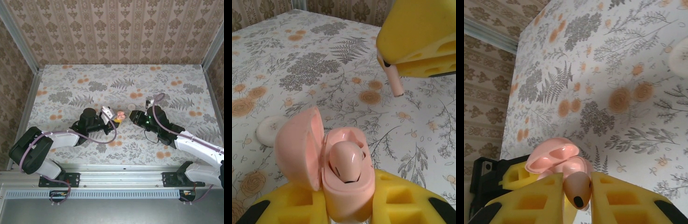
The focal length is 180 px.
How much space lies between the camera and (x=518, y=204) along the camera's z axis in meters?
0.065

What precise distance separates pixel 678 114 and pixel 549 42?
0.418m

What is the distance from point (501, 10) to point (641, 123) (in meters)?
0.647

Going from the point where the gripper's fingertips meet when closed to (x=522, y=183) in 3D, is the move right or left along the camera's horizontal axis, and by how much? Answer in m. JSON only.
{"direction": "left", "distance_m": 0.047}

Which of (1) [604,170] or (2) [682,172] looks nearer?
(2) [682,172]

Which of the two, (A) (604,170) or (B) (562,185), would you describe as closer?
(B) (562,185)

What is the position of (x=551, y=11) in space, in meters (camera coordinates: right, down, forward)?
(-0.074, -0.311, 0.559)

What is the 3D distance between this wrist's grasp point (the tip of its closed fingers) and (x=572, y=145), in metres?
0.044

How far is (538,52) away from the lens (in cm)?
57.2

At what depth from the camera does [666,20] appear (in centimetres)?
25.4

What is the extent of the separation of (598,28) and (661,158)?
10.81 inches

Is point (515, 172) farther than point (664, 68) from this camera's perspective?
No

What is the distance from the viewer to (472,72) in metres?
0.700

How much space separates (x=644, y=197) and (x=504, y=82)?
0.799 m

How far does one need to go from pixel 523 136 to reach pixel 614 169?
32.8cm

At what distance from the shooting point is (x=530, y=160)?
14.2 centimetres

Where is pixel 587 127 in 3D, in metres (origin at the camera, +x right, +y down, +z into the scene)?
(0.020, 0.028, 0.333)

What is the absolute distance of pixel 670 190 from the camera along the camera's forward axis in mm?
206

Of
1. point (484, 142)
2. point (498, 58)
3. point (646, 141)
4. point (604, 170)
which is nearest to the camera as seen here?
point (646, 141)

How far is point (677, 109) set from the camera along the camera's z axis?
0.219 meters

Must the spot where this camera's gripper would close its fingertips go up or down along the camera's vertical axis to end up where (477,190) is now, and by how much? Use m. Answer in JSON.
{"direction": "down", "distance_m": 0.040}

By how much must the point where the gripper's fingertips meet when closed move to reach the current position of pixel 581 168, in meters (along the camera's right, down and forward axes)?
(0.004, 0.006, 0.041)

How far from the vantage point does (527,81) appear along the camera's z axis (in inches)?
23.20

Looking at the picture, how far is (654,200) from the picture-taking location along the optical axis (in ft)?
0.207

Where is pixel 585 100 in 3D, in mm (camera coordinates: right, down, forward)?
(18, -22, 351)

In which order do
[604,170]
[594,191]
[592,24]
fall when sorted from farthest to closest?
[592,24]
[604,170]
[594,191]

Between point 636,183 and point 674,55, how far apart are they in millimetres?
166
